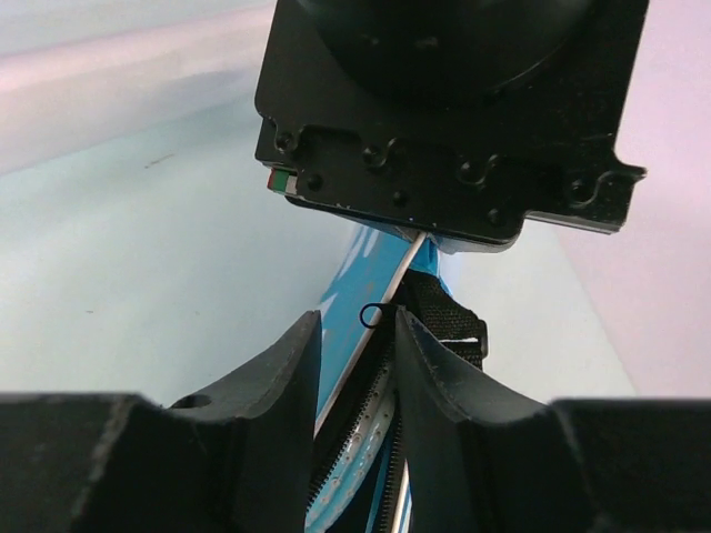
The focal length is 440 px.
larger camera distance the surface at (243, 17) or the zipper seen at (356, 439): The surface at (243, 17).
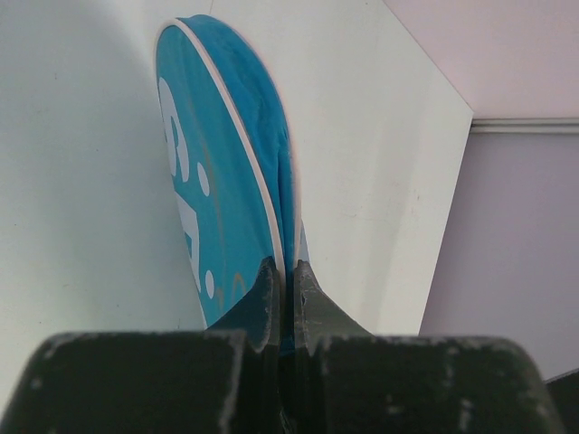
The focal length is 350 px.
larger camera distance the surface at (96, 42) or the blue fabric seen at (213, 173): The surface at (96, 42).
